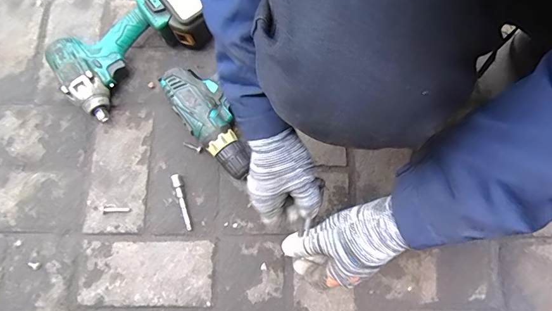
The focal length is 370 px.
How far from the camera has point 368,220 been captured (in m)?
0.340

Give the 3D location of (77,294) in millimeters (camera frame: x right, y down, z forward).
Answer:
(-278, 194, 533)

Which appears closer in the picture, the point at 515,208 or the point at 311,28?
the point at 311,28

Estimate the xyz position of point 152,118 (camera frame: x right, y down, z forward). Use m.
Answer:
(-0.195, -0.059, 0.588)

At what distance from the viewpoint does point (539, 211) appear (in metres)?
0.263

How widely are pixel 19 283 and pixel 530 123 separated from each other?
63.9 cm

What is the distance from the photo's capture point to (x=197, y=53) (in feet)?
1.994

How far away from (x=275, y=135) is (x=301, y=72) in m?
0.164

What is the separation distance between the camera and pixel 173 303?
0.526m

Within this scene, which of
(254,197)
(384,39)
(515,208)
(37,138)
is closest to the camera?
(384,39)

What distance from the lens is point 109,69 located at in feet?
1.842

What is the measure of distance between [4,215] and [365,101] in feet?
1.905

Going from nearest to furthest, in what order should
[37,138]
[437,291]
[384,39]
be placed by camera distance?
1. [384,39]
2. [437,291]
3. [37,138]

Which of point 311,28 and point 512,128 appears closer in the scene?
point 311,28

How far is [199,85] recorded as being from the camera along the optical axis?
1.818 ft

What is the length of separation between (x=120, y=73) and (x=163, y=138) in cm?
12.9

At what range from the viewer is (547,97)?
252 mm

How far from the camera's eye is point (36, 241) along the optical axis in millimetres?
550

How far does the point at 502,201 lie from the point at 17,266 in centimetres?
61.2

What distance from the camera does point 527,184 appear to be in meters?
0.250

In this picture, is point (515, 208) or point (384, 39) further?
point (515, 208)

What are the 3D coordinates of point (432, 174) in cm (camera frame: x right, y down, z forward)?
(12.8, 1.5, 30.3)

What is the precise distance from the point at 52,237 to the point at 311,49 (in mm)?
514
